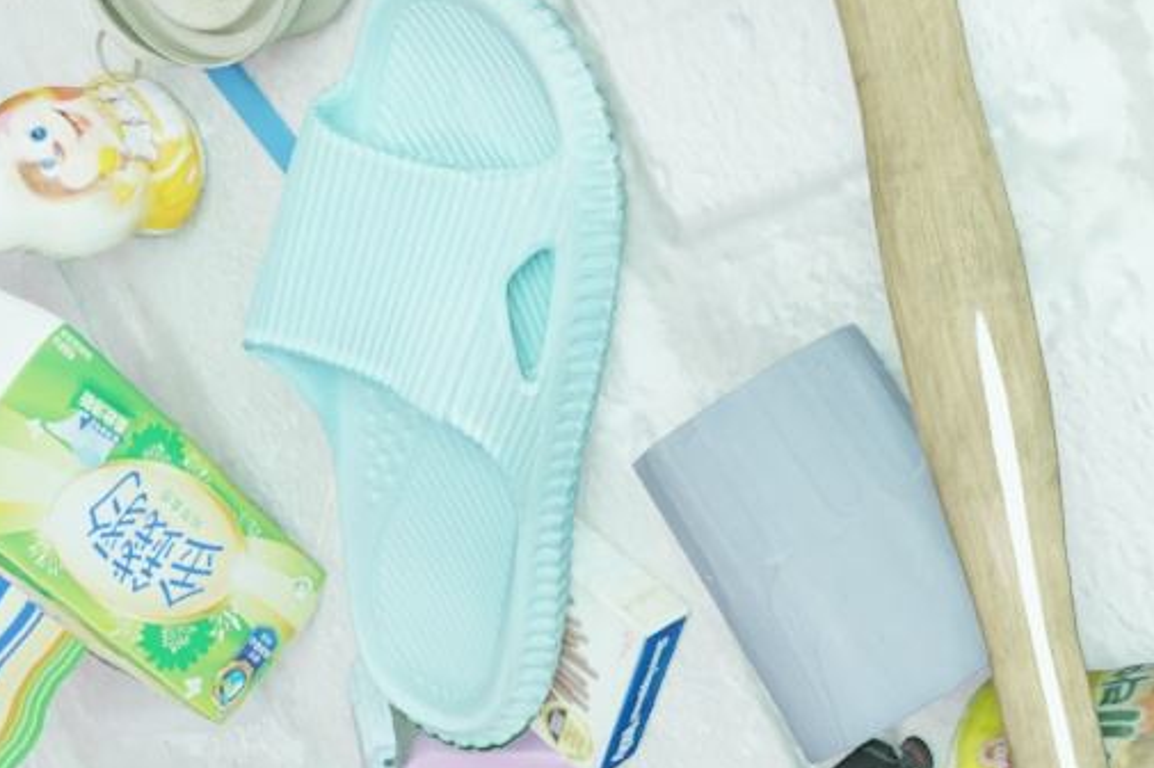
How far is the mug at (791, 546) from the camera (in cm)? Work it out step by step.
Opposite edges: (738, 385), (927, 707)
Actual size ≈ 11.3 cm
Size in pixels = √((927 − 738)² + (707 − 385)²) = 373 px
Focal length ≈ 2100 px
Depth = focal length × actual size / size in pixels = 2100 × 11.3 / 373 = 63.6 cm
